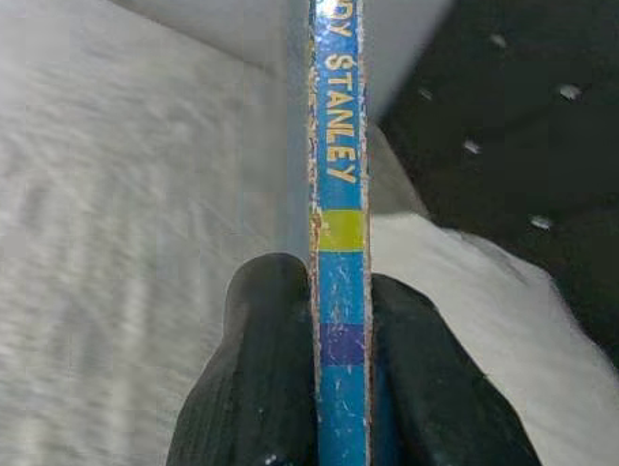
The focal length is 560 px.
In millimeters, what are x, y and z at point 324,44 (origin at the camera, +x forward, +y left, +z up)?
(90, -2, 30)

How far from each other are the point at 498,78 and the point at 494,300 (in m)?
0.59

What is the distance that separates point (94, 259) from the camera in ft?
1.94

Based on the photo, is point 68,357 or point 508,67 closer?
point 68,357

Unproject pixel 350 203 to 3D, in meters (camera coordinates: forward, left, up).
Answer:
(0.079, -0.006, 0.004)

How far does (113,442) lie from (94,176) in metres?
0.38

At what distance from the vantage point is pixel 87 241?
606mm

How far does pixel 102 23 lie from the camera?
1098mm

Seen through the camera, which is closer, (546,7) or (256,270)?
(256,270)

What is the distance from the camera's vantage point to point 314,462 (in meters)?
0.06

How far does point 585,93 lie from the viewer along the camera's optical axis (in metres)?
0.90

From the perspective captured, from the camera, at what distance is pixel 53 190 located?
643 millimetres

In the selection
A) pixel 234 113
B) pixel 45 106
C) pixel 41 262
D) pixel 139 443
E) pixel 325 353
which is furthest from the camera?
pixel 234 113

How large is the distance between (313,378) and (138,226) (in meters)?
0.64

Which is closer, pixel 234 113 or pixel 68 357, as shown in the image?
pixel 68 357

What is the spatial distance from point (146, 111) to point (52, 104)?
15.8 cm

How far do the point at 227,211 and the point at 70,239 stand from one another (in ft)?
0.83

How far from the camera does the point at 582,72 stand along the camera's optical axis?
0.92 m

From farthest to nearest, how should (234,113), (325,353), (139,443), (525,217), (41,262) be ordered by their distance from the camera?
1. (234,113)
2. (525,217)
3. (41,262)
4. (139,443)
5. (325,353)

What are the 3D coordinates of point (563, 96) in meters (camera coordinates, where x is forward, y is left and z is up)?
(0.936, -0.420, 0.225)

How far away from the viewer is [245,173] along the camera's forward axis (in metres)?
0.91

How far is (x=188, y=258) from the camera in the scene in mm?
675

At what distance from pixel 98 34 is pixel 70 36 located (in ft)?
0.24
